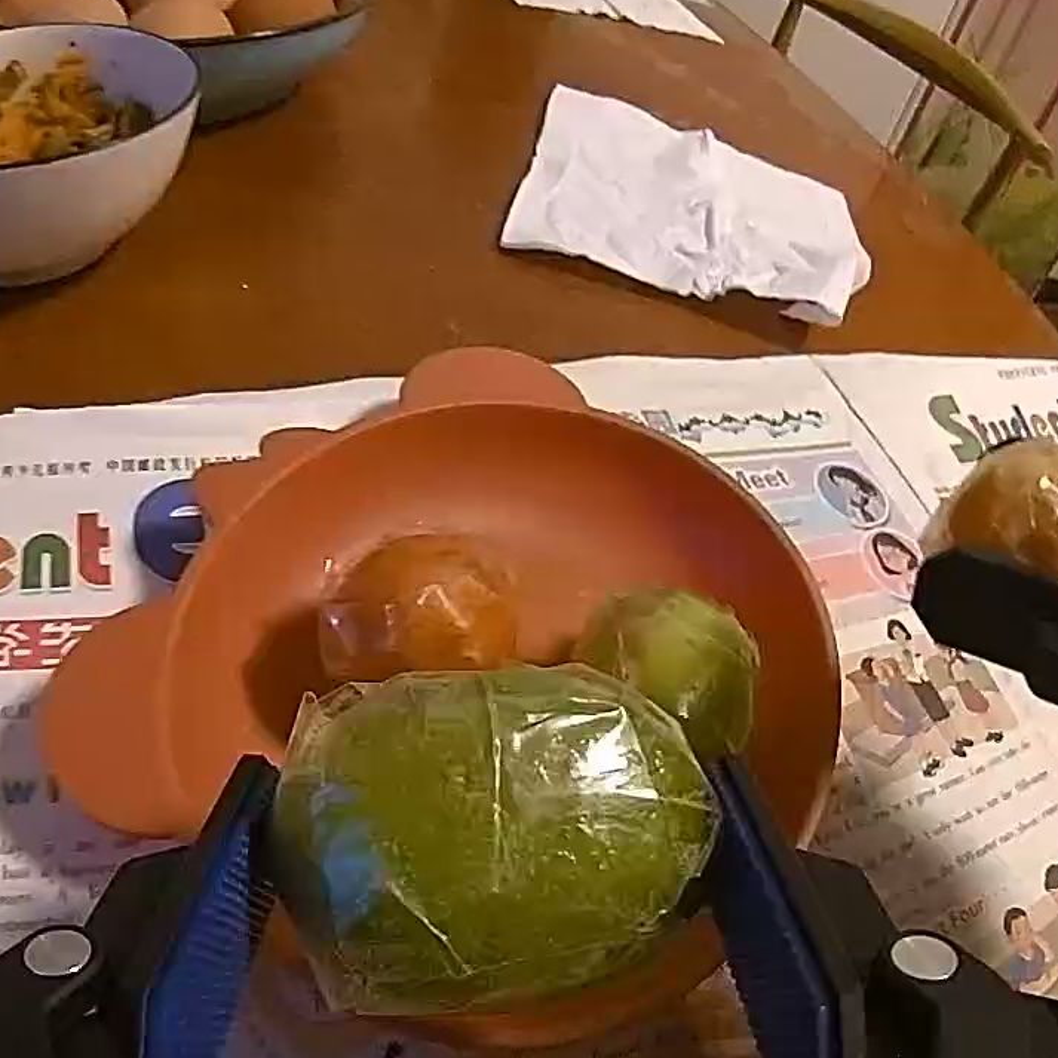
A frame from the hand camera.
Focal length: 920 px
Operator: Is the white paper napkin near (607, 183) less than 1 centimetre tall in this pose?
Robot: No.
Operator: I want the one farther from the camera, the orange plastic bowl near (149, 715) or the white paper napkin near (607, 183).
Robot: The white paper napkin.
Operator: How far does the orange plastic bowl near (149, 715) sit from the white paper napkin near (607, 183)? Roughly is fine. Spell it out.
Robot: Thirty-one centimetres.
